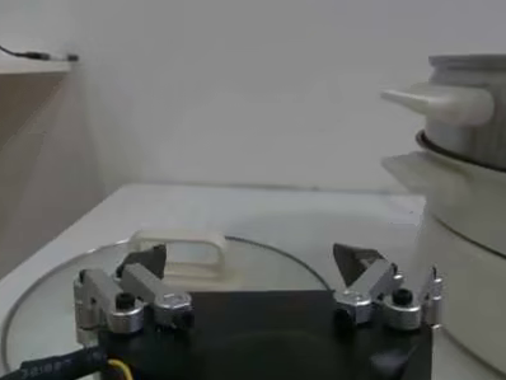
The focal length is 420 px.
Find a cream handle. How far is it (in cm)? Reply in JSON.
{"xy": [455, 104], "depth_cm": 26.6}
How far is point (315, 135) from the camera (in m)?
0.69
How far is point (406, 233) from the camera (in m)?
0.54
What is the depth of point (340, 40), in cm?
64.9
